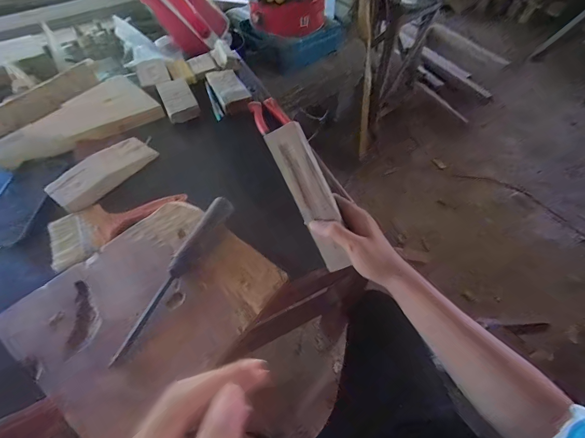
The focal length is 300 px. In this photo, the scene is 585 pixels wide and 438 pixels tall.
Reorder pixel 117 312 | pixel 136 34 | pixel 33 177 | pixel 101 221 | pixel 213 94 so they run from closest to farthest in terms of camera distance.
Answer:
pixel 117 312 < pixel 101 221 < pixel 33 177 < pixel 213 94 < pixel 136 34

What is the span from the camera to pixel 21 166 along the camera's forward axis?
0.500 metres

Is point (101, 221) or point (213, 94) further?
point (213, 94)

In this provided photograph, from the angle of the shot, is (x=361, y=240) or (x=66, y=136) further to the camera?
(x=66, y=136)

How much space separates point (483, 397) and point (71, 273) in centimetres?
52.4

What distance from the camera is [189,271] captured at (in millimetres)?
378

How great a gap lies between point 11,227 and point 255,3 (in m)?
0.804

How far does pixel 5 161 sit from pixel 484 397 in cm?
76.9

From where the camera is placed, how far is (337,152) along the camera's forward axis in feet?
3.661

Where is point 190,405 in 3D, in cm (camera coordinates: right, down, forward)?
(-6.1, 11.2, 17.8)

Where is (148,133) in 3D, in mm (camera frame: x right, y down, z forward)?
(-273, -162, 564)

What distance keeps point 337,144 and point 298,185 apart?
77.2 centimetres

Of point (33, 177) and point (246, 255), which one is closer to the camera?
point (246, 255)

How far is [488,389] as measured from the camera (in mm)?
342

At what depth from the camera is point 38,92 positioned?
0.568m

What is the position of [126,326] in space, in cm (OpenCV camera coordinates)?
(-19.1, 12.4, 34.3)

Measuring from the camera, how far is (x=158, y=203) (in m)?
0.459

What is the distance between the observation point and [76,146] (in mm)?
529

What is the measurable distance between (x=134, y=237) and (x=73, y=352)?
0.491ft

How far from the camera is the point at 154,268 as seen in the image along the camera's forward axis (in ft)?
1.265

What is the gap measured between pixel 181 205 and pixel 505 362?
1.509ft

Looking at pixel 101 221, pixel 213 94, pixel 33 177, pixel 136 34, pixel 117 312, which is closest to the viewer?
pixel 117 312

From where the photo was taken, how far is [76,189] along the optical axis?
445mm
